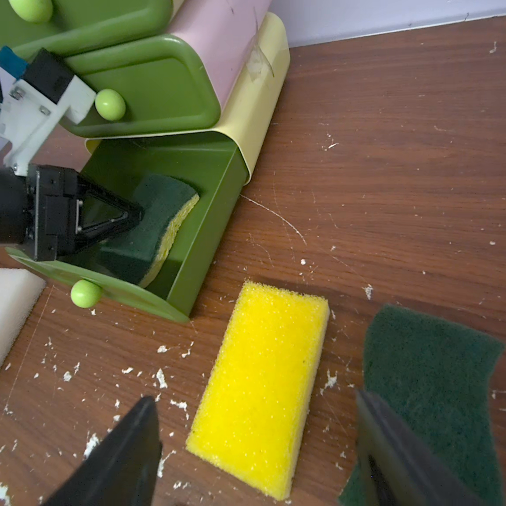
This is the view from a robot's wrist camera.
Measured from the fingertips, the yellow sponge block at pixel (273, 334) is 13 centimetres away.
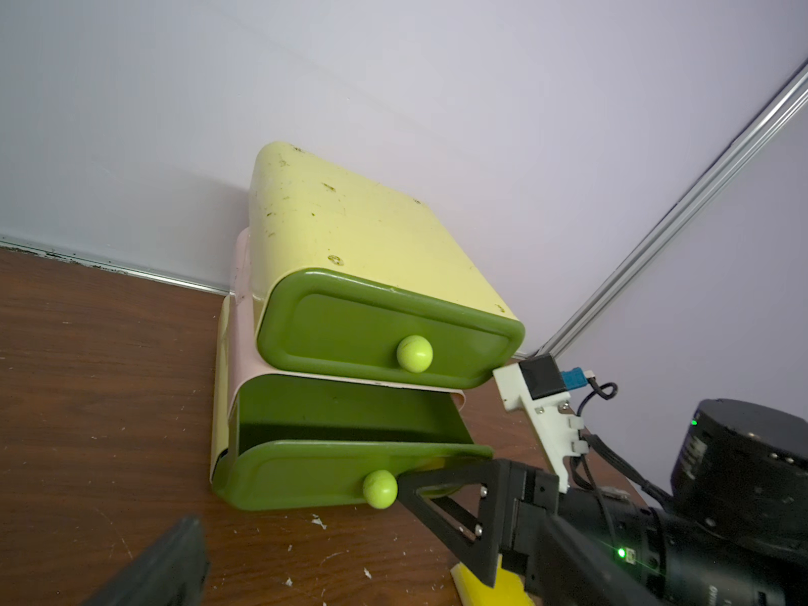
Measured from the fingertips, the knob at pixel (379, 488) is 16 centimetres away.
